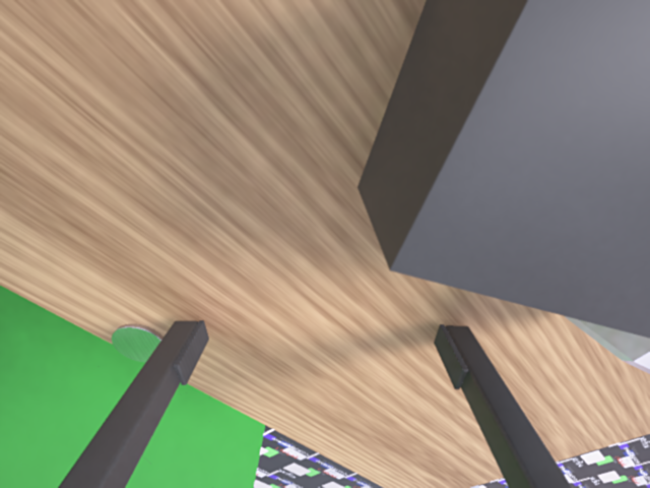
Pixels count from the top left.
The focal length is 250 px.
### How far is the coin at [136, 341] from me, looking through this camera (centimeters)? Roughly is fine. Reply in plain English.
The camera is 11 cm from the coin at [136, 341].

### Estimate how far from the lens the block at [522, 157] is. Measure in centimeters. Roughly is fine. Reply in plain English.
The block at [522, 157] sits about 3 cm away.

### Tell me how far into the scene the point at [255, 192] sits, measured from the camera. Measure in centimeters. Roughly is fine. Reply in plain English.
Looks like 8 cm.

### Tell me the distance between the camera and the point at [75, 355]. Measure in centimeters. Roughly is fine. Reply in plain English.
27 cm from the camera.

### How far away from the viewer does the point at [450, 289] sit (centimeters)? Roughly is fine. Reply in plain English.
It's 10 cm away.

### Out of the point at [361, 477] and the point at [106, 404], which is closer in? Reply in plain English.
The closer one is the point at [106, 404].

